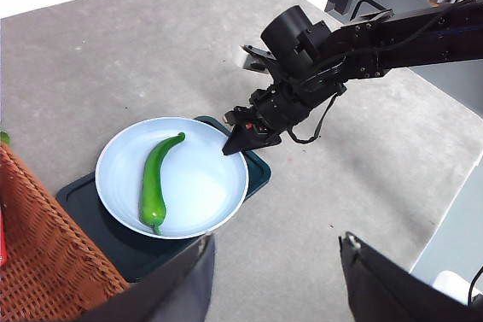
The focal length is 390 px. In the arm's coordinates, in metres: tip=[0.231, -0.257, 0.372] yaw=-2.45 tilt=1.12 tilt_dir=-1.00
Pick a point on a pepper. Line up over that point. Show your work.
Pepper: pixel (155, 186)
Spot straight below the gripper: below the picture
Error right in the picture ~ -0.094 m
Error up in the picture ~ 0.277 m
Picture right, in the arm's axes = (cos(yaw), sin(yaw)) = (cos(-2.45), sin(-2.45)) = (-0.770, -0.638)
Picture up, in the arm's axes = (-sin(yaw), cos(yaw)) = (0.638, -0.770)
Move = error right * picture right + error up * picture up = -0.094 * (-0.770, -0.638) + 0.277 * (0.638, -0.770) = (0.249, -0.153) m
Target = tip + move = (0.231, -0.257) + (0.249, -0.153) = (0.480, -0.410) m
Distance to move = sqrt(0.249**2 + (-0.153)**2) = 0.292 m
Lined up to begin with (within 0.02 m)? 0.292 >= 0.02, so no
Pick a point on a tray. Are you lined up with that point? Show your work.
Tray: pixel (129, 248)
Spot straight below the gripper: below the picture
Error right in the picture ~ -0.107 m
Error up in the picture ~ 0.190 m
Picture right, in the arm's axes = (cos(yaw), sin(yaw)) = (cos(-2.45), sin(-2.45)) = (-0.770, -0.638)
Picture up, in the arm's axes = (-sin(yaw), cos(yaw)) = (0.638, -0.770)
Move = error right * picture right + error up * picture up = -0.107 * (-0.770, -0.638) + 0.190 * (0.638, -0.770) = (0.204, -0.078) m
Target = tip + move = (0.231, -0.257) + (0.204, -0.078) = (0.435, -0.335) m
Distance to move = sqrt(0.204**2 + (-0.078)**2) = 0.218 m
Lined up (within 0.02 m)? 0.218 >= 0.02, so no
